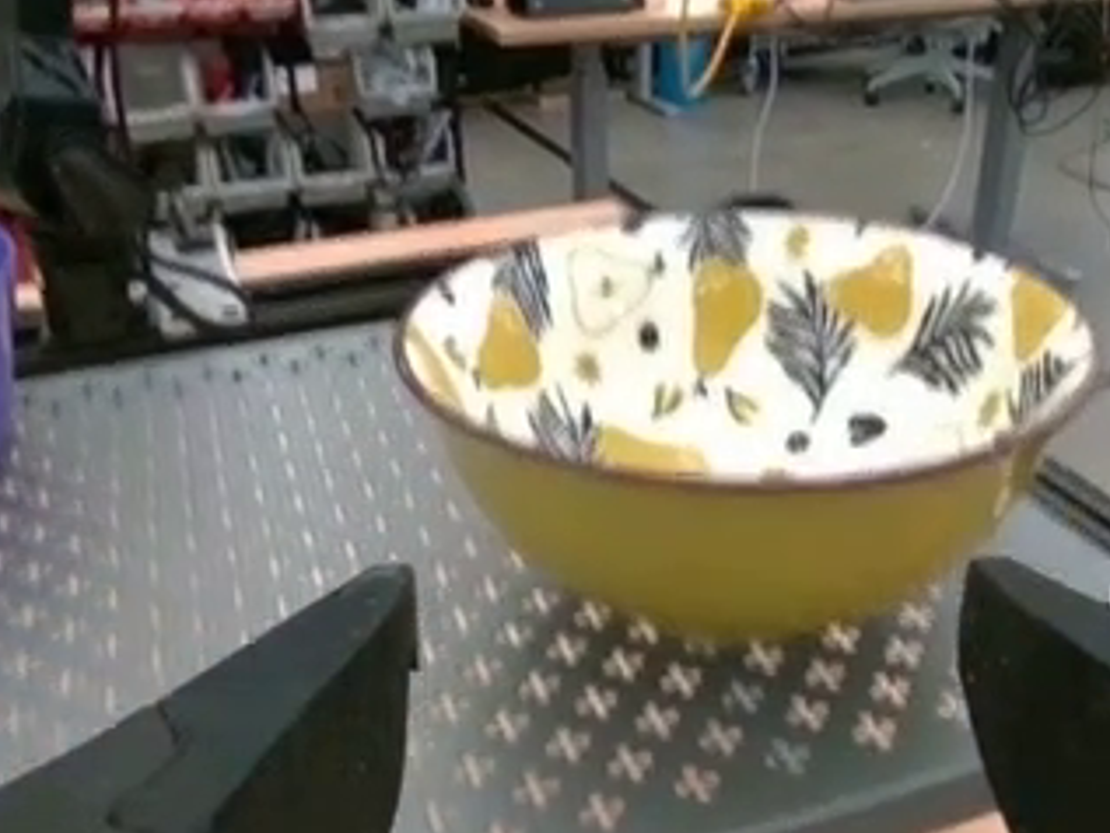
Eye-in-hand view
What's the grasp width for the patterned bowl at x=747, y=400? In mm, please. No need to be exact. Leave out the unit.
94
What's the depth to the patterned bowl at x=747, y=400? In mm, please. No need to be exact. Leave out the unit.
252
